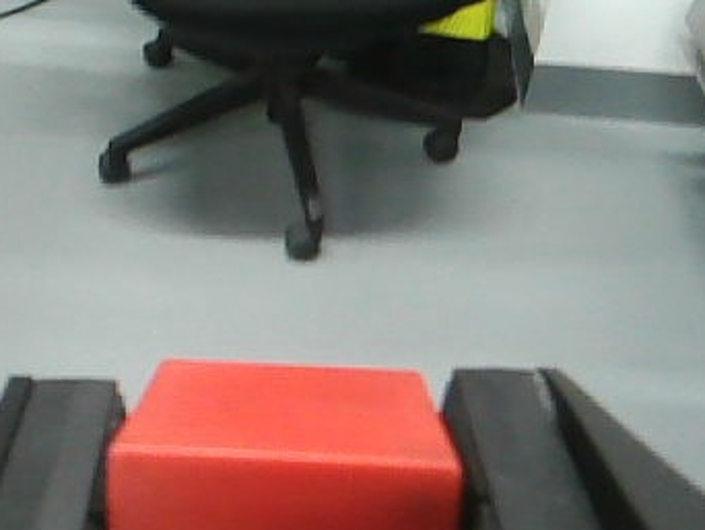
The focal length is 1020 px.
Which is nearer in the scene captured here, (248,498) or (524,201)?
(248,498)

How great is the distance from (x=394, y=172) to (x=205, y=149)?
1.088 ft

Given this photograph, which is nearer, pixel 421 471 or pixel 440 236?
pixel 421 471

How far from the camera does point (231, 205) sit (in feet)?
5.394

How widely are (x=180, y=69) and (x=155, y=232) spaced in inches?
18.35

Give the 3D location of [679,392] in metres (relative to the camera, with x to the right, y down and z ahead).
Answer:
(0.435, 0.167, 1.431)

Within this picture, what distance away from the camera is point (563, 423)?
4.13 inches

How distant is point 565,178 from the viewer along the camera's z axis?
5.761ft

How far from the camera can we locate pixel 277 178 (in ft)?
5.581

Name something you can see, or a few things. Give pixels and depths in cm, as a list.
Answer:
- magnetic block (287, 518): 9.9 cm

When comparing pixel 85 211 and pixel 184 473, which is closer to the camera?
pixel 184 473

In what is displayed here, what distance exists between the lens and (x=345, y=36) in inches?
53.65

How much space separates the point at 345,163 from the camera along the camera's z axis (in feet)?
5.737

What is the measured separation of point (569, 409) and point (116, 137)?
159.8cm

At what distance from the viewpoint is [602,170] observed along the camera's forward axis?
1781 mm

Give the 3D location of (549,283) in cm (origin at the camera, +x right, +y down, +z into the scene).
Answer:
(29.4, 2.5, 156.8)

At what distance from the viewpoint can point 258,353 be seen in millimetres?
1427

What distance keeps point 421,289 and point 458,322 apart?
79 mm
